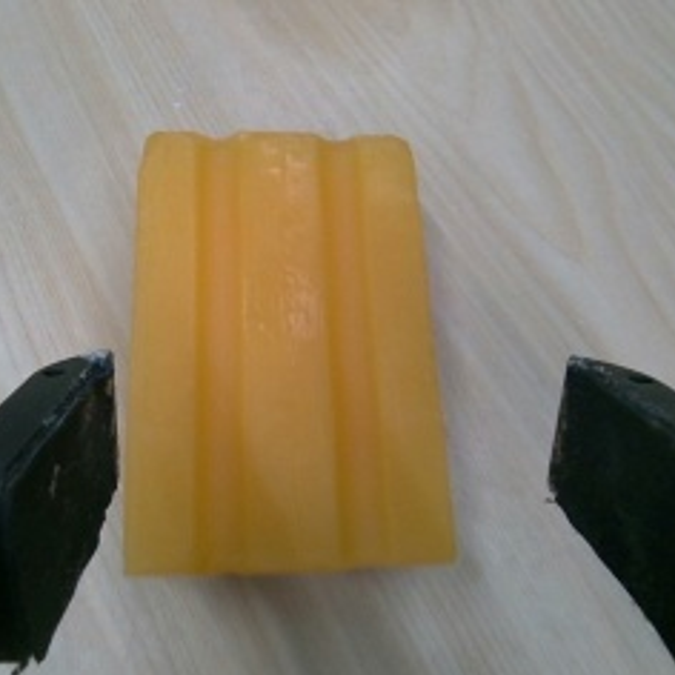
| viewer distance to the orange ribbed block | 0.136 m |
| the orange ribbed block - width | 0.069 m |
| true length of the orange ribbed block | 0.103 m |
